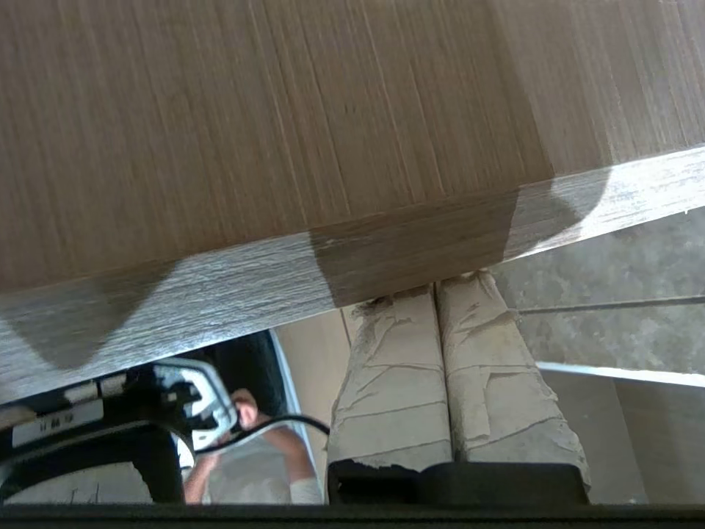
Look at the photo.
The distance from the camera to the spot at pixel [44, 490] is 10.9 inches.
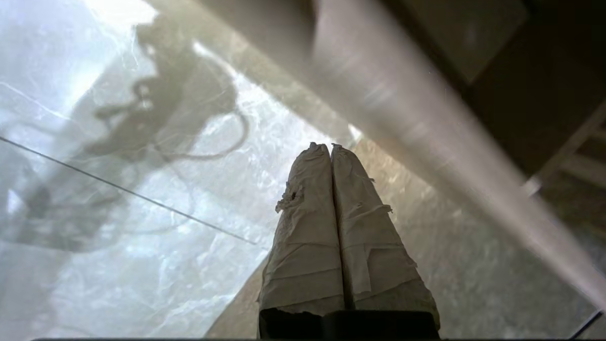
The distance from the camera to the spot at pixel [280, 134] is 22.0 inches.
